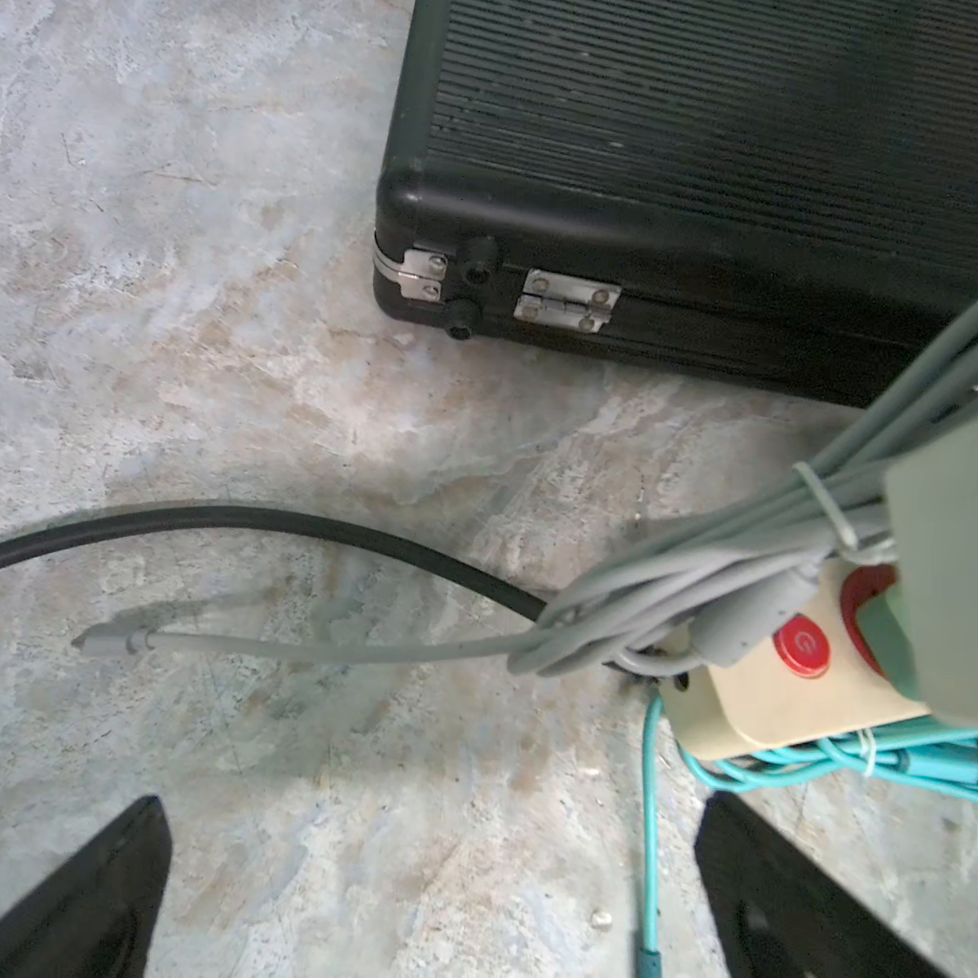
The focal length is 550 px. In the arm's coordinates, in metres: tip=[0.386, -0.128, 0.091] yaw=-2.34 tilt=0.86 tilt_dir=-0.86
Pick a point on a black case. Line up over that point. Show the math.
Black case: pixel (764, 169)
Spot straight below the gripper: (409, 778)
Error right in the picture ≈ 0.116 m
Error up in the picture ≈ 0.178 m
Picture right, in the arm's axes = (cos(yaw), sin(yaw)) = (cos(-2.34), sin(-2.34)) = (-0.696, -0.718)
Picture up, in the arm's axes = (-sin(yaw), cos(yaw)) = (0.718, -0.696)
Move = error right * picture right + error up * picture up = 0.116 * (-0.696, -0.718) + 0.178 * (0.718, -0.696) = (0.047, -0.207) m
Goal = tip + move = (0.386, -0.128) + (0.047, -0.207) = (0.433, -0.335) m
Distance to move = sqrt(0.047^2 + (-0.207)^2) = 0.212 m
Lined up before moving (within 0.02 m)? 0.212 >= 0.02, so no
